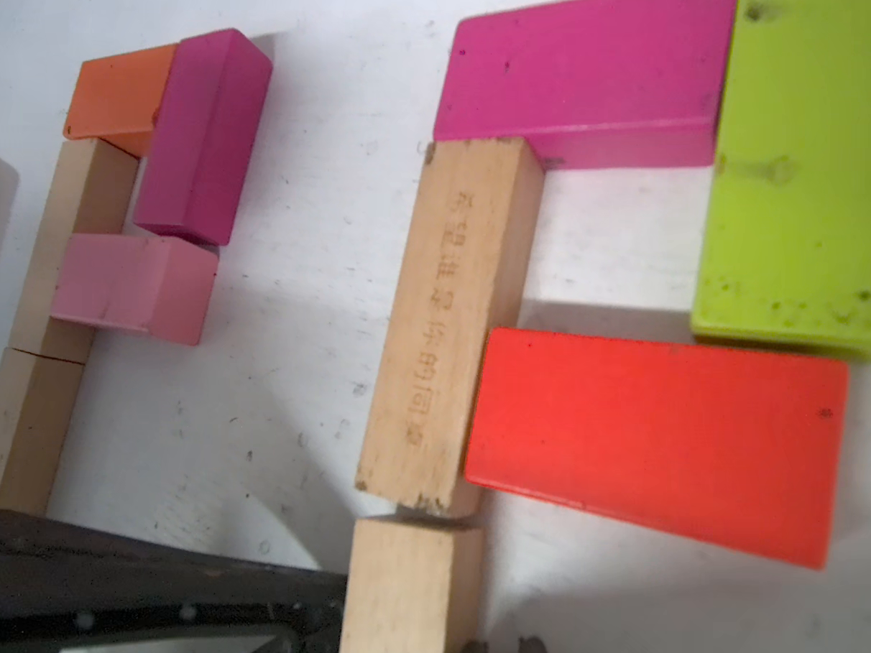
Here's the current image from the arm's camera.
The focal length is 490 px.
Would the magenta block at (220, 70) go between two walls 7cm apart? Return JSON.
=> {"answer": true}
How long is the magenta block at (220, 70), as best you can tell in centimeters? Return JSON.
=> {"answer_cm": 6.1}
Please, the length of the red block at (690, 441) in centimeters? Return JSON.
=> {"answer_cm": 6.0}
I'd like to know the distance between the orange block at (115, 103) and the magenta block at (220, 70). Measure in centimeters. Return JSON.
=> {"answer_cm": 5.7}
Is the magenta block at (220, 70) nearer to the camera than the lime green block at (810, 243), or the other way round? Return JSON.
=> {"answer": "lime green block"}
